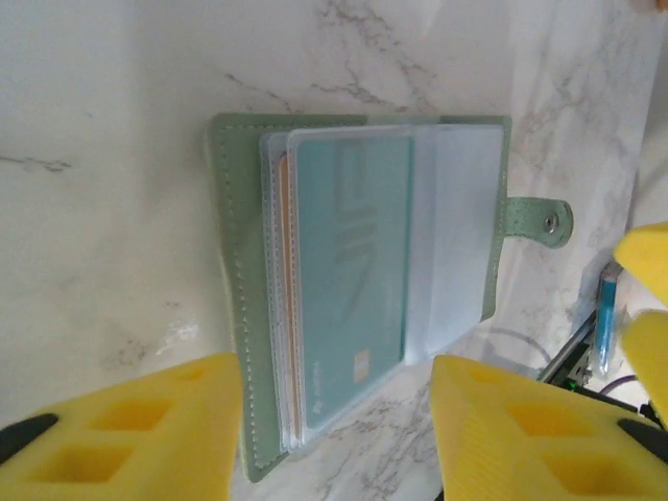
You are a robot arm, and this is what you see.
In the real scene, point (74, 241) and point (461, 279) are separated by 0.151 meters, point to point.
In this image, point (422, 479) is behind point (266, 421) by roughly 0.105 meters.
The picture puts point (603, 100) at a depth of 0.336 meters.
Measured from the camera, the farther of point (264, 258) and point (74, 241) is point (264, 258).
